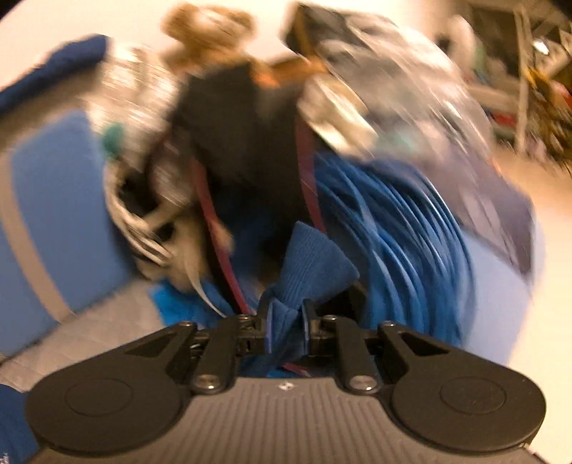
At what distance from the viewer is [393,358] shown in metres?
0.069

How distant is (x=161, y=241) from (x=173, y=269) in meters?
0.047

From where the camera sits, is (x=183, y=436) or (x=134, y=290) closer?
(x=183, y=436)

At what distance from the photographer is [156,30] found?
491 millimetres

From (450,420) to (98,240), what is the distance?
0.447 metres

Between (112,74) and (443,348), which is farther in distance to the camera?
(112,74)

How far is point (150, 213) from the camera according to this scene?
338 millimetres

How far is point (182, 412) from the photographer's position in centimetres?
4.4

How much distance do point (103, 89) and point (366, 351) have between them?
0.550 metres

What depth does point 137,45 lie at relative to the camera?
339 millimetres

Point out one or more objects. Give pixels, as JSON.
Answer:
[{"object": "pinched sleeve cuff", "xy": [315, 264]}, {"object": "clutter", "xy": [250, 118]}, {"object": "teddy bear", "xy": [211, 28]}]

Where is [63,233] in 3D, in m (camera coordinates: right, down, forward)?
(-0.343, -0.012, 0.307)

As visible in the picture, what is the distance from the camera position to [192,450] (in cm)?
3.4

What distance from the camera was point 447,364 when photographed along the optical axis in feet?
0.184

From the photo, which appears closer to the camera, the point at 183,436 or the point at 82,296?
the point at 183,436

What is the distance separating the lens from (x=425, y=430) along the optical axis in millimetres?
36

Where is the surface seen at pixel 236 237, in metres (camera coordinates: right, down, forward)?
(-0.055, -0.004, 0.307)

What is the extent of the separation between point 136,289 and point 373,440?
0.446 meters
